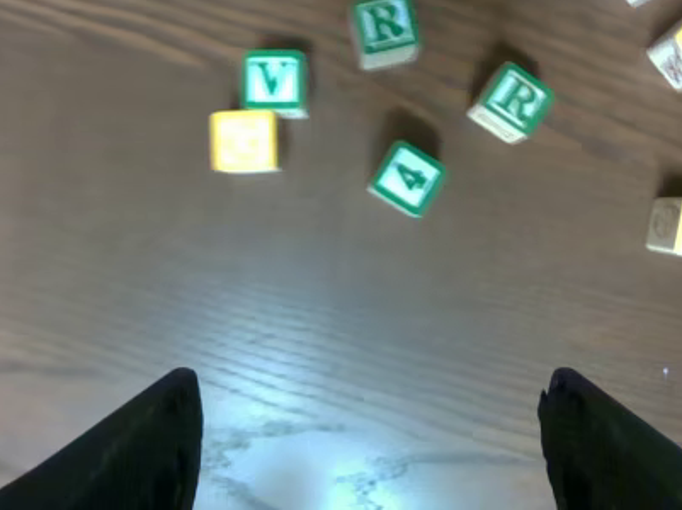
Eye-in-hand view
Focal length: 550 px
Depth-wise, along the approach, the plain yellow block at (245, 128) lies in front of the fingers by 199mm.
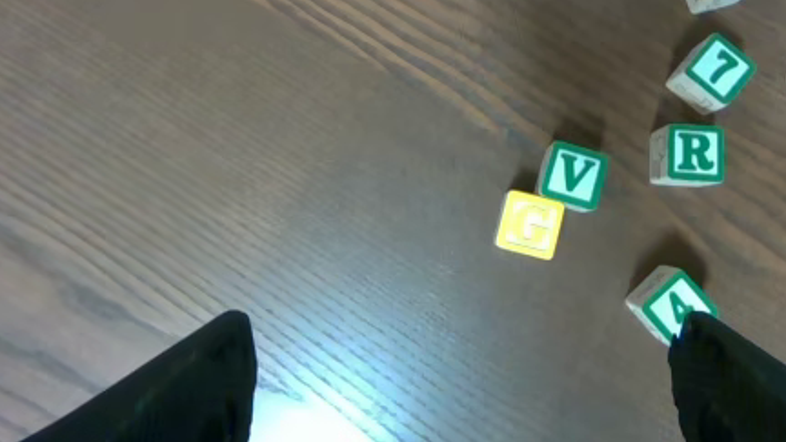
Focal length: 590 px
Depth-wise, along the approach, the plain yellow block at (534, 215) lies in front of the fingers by 185mm.
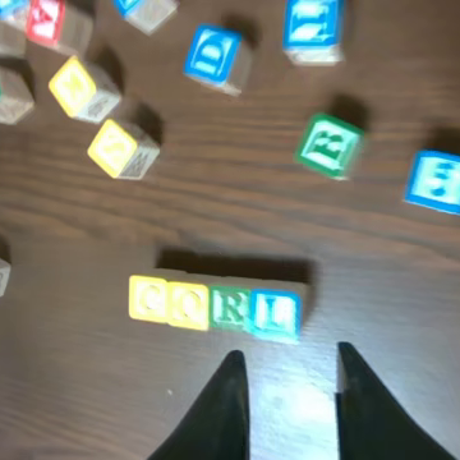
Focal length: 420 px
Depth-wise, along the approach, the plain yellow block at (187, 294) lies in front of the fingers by 160mm.
